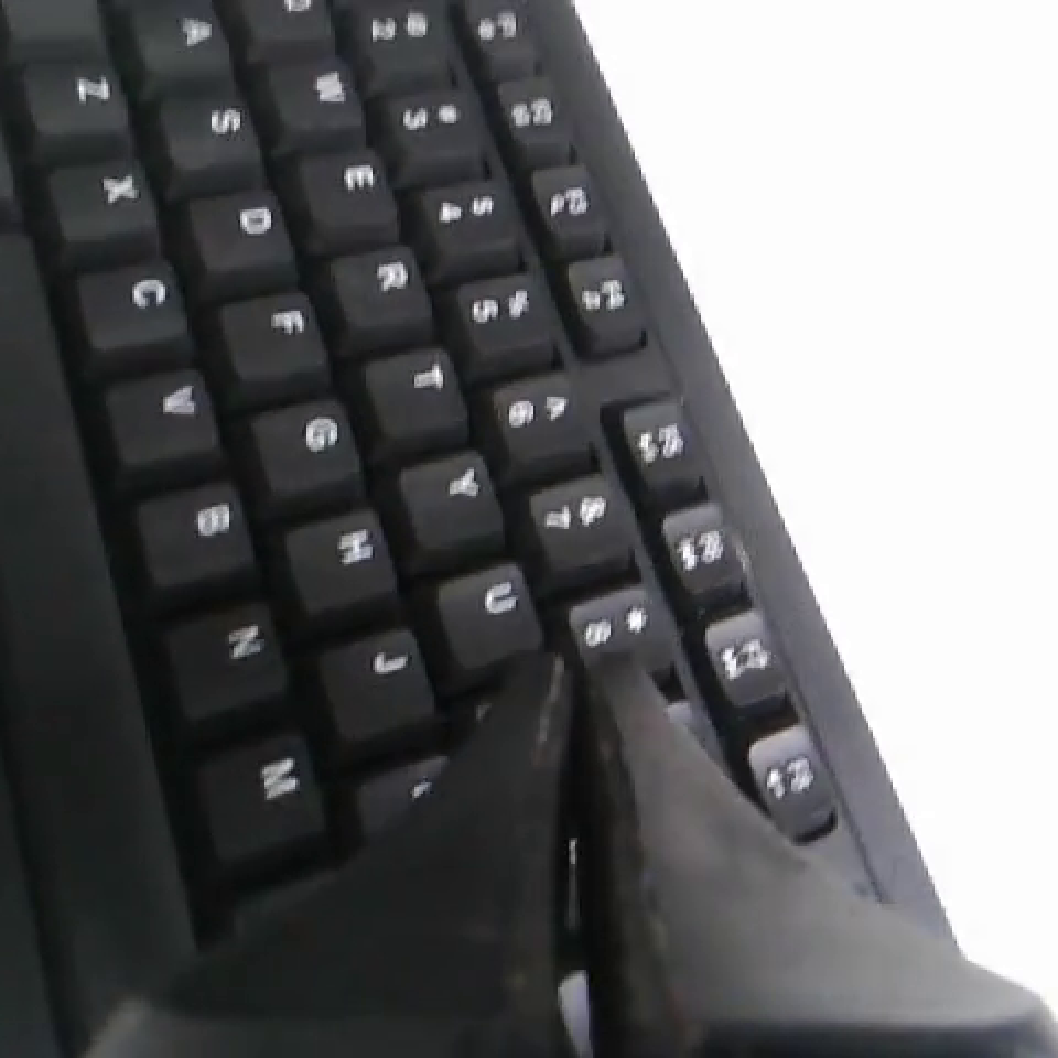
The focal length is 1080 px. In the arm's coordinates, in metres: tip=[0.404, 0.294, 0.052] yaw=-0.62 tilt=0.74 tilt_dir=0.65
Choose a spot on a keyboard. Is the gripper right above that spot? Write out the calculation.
Keyboard: at (292, 386)
Where the gripper would land: (489, 811)
Offset right in the picture: about -0.035 m
Offset up in the picture: about 0.064 m
Picture right, in the arm's axes = (cos(yaw), sin(yaw)) = (cos(-0.62), sin(-0.62)) = (0.814, -0.581)
Picture up, in the arm's axes = (-sin(yaw), cos(yaw)) = (0.581, 0.814)
Move = offset right * picture right + offset up * picture up = -0.035 * (0.814, -0.581) + 0.064 * (0.581, 0.814) = (0.009, 0.072) m
Target = tip + move = (0.404, 0.294) + (0.009, 0.072) = (0.413, 0.366) m
Length of the move = sqrt(0.009^2 + 0.072^2) = 0.073 m
Lined up (within 0.02 m)? 0.073 >= 0.02, so no
